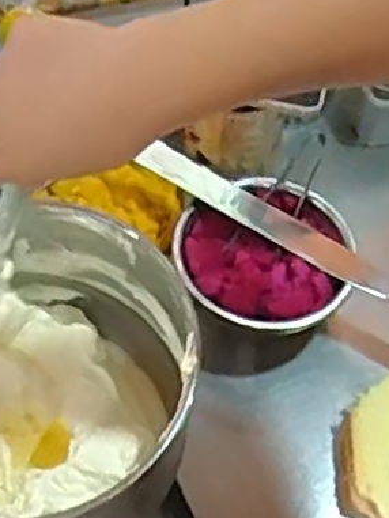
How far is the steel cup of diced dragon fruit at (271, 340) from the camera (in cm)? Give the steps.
Edges: (173, 246), (351, 246)
Actual span ≈ 16.1 cm
Span in pixels = 351 - 173 = 178 px
Focal length ≈ 850 px
Distance from the camera = focal length * actual span / span in pixels = 850 * 16.1 / 178 = 76.9 cm
